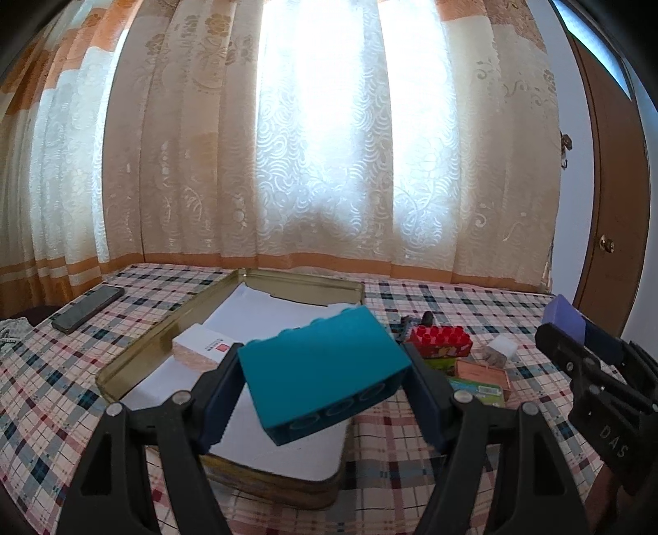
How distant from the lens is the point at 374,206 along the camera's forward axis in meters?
0.452

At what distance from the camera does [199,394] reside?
75 mm

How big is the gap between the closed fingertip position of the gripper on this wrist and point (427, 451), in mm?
135

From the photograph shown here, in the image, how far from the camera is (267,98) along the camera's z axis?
1.202ft

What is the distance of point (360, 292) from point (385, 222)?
0.634 feet

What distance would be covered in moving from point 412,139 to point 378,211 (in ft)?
0.527

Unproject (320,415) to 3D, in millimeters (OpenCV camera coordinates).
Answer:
(0, 50, 85)

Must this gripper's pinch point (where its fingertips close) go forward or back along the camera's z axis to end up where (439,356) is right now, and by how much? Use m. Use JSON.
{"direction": "forward", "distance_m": 0.093}

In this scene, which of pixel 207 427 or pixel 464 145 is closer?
pixel 207 427

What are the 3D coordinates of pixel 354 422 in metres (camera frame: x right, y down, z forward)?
(0.027, 0.118, 0.186)

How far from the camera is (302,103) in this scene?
0.398 meters

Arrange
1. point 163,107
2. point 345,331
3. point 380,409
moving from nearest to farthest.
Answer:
point 345,331
point 380,409
point 163,107

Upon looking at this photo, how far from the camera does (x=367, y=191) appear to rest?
0.443 metres

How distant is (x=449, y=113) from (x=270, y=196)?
1.281 feet

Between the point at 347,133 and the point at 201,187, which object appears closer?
the point at 347,133

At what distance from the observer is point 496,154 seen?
1.264ft

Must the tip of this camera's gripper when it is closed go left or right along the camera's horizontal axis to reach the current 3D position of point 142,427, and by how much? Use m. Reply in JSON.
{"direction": "left", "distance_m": 0.060}

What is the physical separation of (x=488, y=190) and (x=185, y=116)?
0.655m

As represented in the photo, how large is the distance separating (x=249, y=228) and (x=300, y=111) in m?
0.257

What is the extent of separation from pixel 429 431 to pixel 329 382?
4.2 centimetres

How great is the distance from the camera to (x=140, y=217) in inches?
18.74

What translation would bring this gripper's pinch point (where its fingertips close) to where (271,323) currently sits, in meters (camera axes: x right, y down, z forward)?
(-0.066, 0.020, 0.192)

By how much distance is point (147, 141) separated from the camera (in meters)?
0.401

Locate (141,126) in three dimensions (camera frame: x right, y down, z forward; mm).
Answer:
(-414, -357, 383)

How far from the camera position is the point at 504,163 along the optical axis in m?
0.387

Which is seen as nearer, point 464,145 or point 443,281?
point 464,145

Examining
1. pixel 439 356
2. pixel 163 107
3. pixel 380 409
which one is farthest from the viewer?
pixel 163 107
